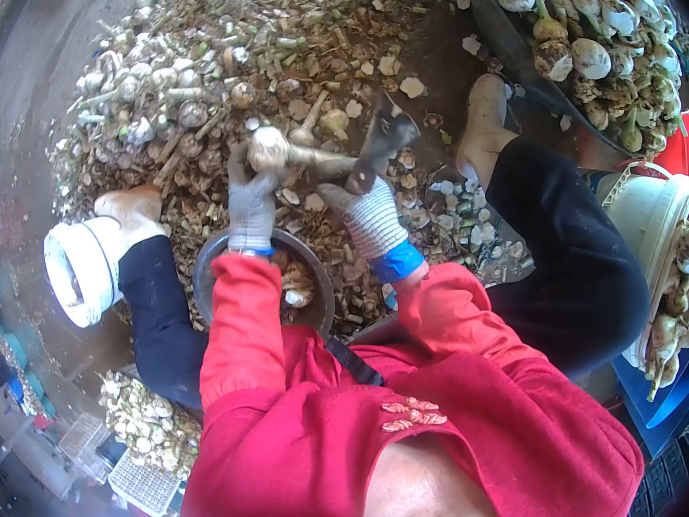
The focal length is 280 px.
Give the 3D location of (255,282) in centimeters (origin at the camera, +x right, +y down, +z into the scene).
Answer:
(-11.3, 3.1, 34.0)

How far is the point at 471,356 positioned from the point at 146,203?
2.324 feet

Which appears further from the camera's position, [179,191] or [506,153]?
[179,191]

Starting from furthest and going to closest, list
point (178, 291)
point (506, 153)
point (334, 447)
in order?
1. point (178, 291)
2. point (506, 153)
3. point (334, 447)

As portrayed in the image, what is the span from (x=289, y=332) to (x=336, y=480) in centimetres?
34.9

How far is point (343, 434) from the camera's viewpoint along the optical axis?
19.7 centimetres

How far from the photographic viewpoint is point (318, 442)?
0.189 metres

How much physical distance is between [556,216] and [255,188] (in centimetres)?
38.7

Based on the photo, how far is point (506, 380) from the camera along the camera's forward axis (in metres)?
0.172

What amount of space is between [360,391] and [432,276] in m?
0.144

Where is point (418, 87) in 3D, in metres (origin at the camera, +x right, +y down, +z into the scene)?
(0.156, -0.343, 0.475)

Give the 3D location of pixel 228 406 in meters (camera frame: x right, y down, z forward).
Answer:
(-0.111, 0.146, 0.227)

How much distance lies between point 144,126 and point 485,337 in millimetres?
638

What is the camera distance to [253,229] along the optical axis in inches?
13.89

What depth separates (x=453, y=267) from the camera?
0.307m

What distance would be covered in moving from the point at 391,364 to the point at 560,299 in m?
0.223

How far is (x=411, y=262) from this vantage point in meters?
0.319

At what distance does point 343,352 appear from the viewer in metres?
0.367

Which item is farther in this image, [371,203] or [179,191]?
[179,191]

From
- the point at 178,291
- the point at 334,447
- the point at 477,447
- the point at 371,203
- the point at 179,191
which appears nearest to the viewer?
the point at 477,447

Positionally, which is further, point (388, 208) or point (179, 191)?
point (179, 191)

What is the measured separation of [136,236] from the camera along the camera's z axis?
0.521 metres

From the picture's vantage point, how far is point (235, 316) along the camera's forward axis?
0.322 metres
